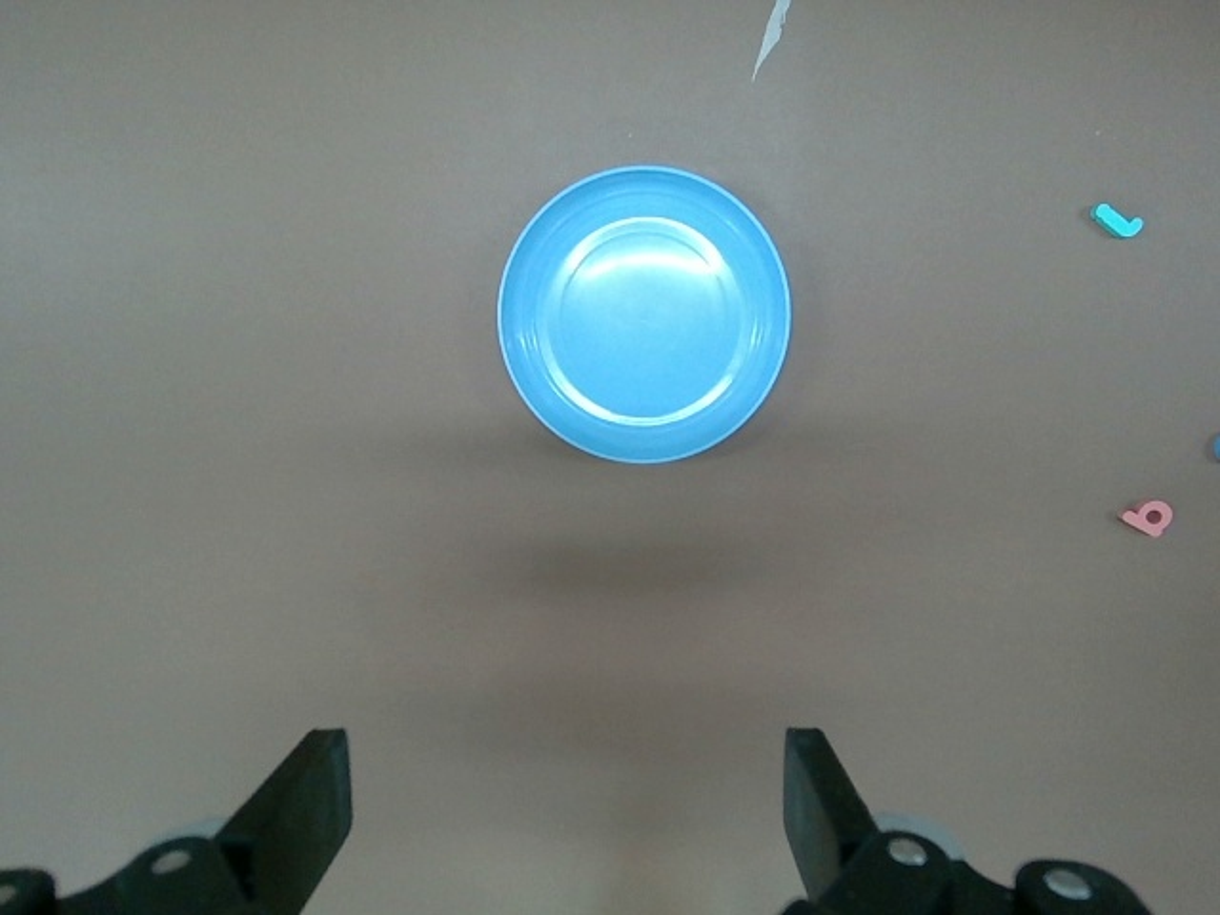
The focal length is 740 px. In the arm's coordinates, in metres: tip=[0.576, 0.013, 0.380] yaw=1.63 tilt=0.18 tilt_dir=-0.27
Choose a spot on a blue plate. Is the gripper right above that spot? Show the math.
Blue plate: pixel (645, 304)
Spot straight below the gripper: (630, 420)
Gap right in the picture ≈ 0.011 m
Gap up in the picture ≈ 0.081 m
Picture right, in the arm's axes = (cos(yaw), sin(yaw)) = (cos(1.63), sin(1.63)) = (-0.059, 0.998)
Picture up, in the arm's axes = (-sin(yaw), cos(yaw)) = (-0.998, -0.059)
Move = gap right · picture right + gap up · picture up = 0.011 · (-0.059, 0.998) + 0.081 · (-0.998, -0.059) = (-0.081, 0.006) m
New position = tip + move = (0.576, 0.013) + (-0.081, 0.006) = (0.495, 0.019) m
Distance to move = √((-0.081)² + 0.006²) = 0.081 m
Lined up (within 0.02 m)? 0.081 ≥ 0.02, so no
